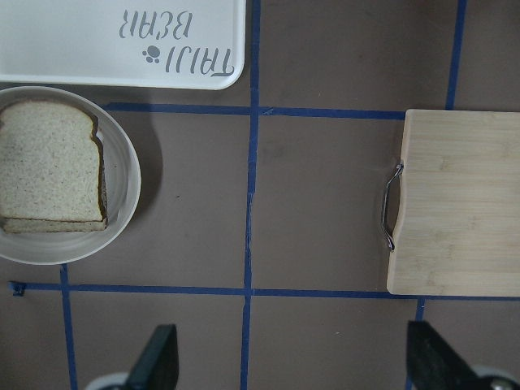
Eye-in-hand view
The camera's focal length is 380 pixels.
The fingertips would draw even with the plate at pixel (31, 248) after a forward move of 12.4 inches.
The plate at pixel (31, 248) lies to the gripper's left.
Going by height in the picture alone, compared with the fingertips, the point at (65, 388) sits lower.
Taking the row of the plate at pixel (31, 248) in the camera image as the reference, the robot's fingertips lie below it.
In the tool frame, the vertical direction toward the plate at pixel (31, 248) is down.
